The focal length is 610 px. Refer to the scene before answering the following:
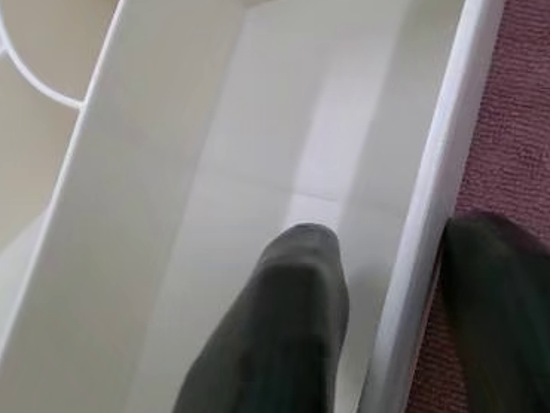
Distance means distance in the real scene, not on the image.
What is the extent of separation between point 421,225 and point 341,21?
0.082 metres

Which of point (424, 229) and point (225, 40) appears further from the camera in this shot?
point (225, 40)

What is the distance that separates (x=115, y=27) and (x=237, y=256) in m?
0.054

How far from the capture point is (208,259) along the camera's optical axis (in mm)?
138

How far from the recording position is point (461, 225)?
0.290ft

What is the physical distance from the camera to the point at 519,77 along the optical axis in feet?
0.392

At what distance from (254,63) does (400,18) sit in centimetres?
3.7

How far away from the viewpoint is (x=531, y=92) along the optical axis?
11.8 cm

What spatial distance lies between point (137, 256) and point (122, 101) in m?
0.032

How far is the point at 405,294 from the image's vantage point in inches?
3.05

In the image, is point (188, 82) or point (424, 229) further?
point (188, 82)

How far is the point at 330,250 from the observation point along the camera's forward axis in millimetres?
86

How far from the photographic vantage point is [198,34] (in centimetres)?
14.3

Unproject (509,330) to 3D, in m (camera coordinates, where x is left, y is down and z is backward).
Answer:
(-0.026, 0.014, -0.066)

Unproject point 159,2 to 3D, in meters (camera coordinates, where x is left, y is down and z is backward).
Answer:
(0.024, -0.044, -0.133)

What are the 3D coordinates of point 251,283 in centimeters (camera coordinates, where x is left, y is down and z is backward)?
(0.3, 1.0, -7.7)

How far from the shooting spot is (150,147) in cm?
13.4

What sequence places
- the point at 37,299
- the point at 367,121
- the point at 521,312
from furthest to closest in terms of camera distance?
the point at 367,121, the point at 37,299, the point at 521,312

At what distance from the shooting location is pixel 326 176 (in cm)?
13.5

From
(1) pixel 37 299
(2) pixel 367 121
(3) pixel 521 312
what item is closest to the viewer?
(3) pixel 521 312

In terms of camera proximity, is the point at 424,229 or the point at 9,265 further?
the point at 9,265

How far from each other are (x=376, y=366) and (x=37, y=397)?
6.6 cm
